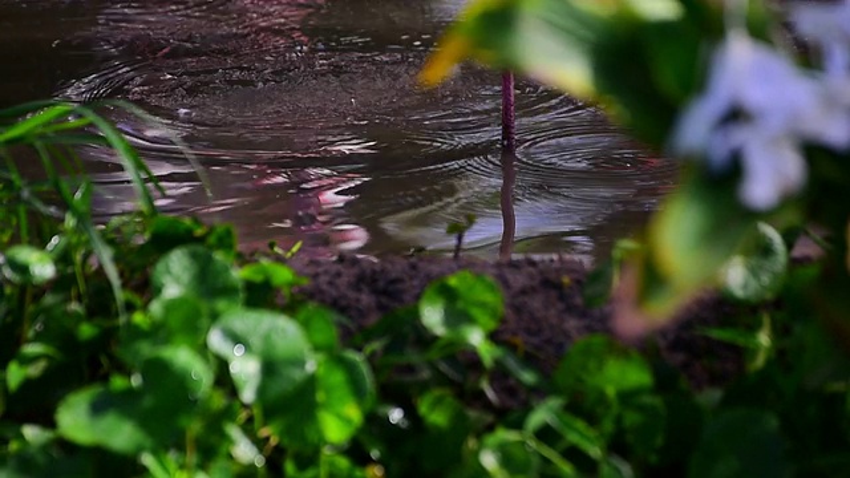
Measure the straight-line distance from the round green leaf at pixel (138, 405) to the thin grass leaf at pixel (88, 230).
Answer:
16.4 cm
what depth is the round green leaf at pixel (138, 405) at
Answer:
100.0 cm
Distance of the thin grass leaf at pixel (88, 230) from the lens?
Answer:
112.5 cm
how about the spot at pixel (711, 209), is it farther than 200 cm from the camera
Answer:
No
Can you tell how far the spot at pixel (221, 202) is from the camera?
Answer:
168.4 cm
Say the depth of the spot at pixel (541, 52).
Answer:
95.7 cm
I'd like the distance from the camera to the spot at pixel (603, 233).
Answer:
160.2 cm
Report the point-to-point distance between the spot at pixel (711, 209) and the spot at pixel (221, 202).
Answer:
81.2 cm
